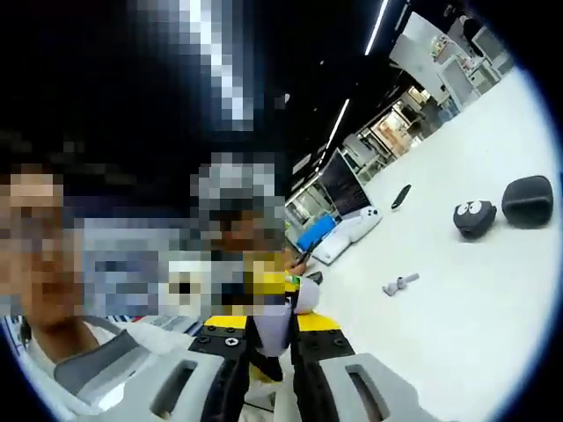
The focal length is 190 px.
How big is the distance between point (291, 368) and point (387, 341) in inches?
6.15

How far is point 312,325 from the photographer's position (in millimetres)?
83

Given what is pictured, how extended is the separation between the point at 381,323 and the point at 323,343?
0.174m

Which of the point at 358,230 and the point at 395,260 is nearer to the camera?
the point at 395,260

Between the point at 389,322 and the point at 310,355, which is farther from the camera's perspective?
the point at 389,322

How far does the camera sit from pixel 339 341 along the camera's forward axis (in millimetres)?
67

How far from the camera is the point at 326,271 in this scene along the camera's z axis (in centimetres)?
52.9

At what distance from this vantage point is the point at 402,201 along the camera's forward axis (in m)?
0.436

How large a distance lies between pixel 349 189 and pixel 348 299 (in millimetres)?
461

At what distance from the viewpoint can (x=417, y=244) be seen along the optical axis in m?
0.244

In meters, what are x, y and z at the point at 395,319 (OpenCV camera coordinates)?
(0.144, 0.116, 0.164)

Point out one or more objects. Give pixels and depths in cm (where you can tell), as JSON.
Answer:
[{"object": "dark rounded case", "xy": [528, 200]}, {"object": "white bench", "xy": [458, 299]}, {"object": "small grey earbud", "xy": [399, 283], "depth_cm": 20.5}]

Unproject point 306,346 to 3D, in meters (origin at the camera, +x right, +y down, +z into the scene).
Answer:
(0.014, 0.054, 0.066)

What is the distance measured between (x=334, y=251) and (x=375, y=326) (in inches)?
16.56

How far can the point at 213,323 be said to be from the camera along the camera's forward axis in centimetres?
8.0

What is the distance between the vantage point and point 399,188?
55.4cm

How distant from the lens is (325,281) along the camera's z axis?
0.460m

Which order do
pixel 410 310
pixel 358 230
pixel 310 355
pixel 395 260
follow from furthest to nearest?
pixel 358 230
pixel 395 260
pixel 410 310
pixel 310 355
